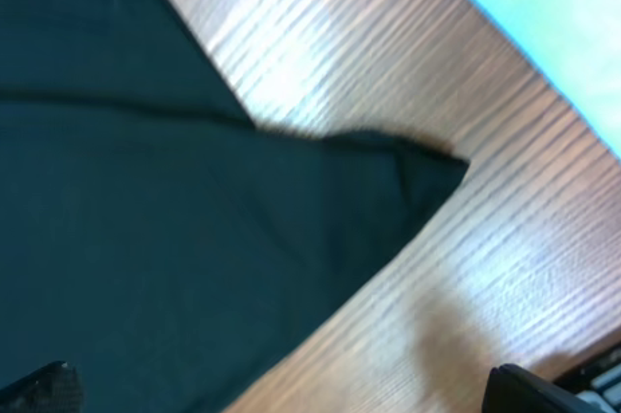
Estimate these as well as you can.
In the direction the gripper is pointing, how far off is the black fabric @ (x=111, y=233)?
255 mm

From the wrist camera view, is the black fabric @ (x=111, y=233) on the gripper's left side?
yes

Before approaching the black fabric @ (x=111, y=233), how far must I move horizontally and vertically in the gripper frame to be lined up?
143 mm left; 84 mm down

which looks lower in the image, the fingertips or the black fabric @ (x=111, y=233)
the fingertips

